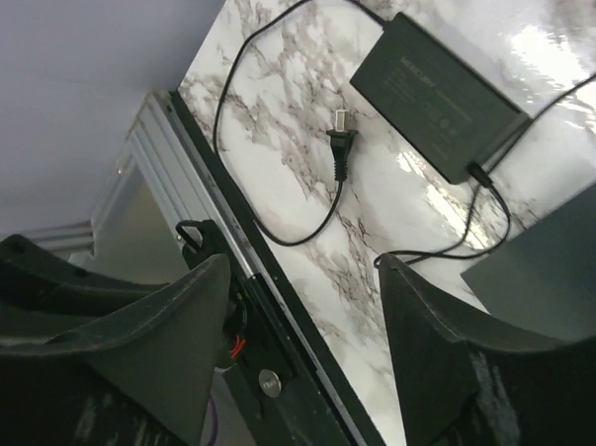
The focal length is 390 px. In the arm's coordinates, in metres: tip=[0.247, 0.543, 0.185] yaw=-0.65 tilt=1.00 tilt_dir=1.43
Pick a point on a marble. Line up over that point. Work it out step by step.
Marble: pixel (535, 31)
Going straight down, the gripper lands at: (449, 229)
Offset right in the picture ≈ 0.055 m
Offset up in the picture ≈ 0.125 m
Picture right, in the arm's axes = (cos(yaw), sin(yaw)) = (cos(-0.65), sin(-0.65)) = (0.796, -0.605)
Picture up, in the arm's axes = (-sin(yaw), cos(yaw)) = (0.605, 0.796)
Move = offset right · picture right + offset up · picture up = 0.055 · (0.796, -0.605) + 0.125 · (0.605, 0.796) = (0.119, 0.066) m
Target = tip + move = (0.247, 0.543) + (0.119, 0.066) = (0.366, 0.609) m
Distance to move = √(0.119² + 0.066²) = 0.136 m
Lined up already (within 0.02 m)? 0.136 ≥ 0.02, so no
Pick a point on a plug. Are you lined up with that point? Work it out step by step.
Plug: pixel (341, 137)
Going straight down, the gripper lands at: (449, 229)
Offset right in the picture ≈ -0.076 m
Offset up in the picture ≈ 0.070 m
Picture right, in the arm's axes = (cos(yaw), sin(yaw)) = (cos(-0.65), sin(-0.65)) = (0.796, -0.605)
Picture up, in the arm's axes = (-sin(yaw), cos(yaw)) = (0.605, 0.796)
Move = offset right · picture right + offset up · picture up = -0.076 · (0.796, -0.605) + 0.070 · (0.605, 0.796) = (-0.018, 0.102) m
Target = tip + move = (0.247, 0.543) + (-0.018, 0.102) = (0.229, 0.645) m
Distance to move = √((-0.018)² + 0.102²) = 0.104 m
Lined up (within 0.02 m)? 0.104 ≥ 0.02, so no
